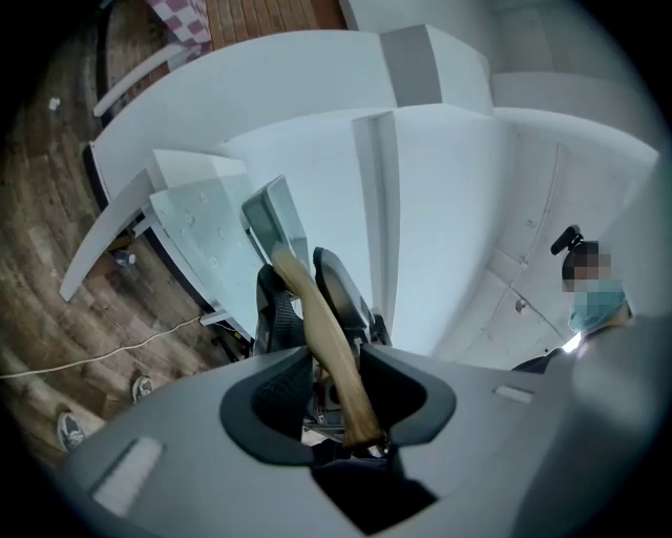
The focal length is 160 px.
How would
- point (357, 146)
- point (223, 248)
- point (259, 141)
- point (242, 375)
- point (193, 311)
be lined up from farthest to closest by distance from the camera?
point (193, 311), point (357, 146), point (259, 141), point (223, 248), point (242, 375)

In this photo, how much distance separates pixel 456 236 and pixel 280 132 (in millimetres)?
1400

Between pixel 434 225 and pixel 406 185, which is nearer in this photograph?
pixel 406 185

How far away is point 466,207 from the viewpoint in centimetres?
97.2

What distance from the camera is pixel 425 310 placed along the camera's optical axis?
1.607m

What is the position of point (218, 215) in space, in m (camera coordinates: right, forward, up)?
(-0.251, 0.287, 0.115)

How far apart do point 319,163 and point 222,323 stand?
131.5 cm

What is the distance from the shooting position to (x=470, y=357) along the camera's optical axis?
7.017 feet

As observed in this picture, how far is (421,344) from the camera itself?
2.262 metres

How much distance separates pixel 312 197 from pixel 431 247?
90.6 cm

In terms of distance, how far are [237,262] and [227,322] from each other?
3.572 ft

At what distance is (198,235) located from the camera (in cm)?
20.7

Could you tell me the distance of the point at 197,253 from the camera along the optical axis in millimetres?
196

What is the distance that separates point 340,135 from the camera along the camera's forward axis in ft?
2.151

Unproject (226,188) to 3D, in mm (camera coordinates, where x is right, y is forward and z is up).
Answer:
(-295, 352, 218)

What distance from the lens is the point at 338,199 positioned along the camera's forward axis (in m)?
0.845

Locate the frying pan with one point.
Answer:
(276, 215)

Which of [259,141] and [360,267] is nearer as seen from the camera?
[259,141]
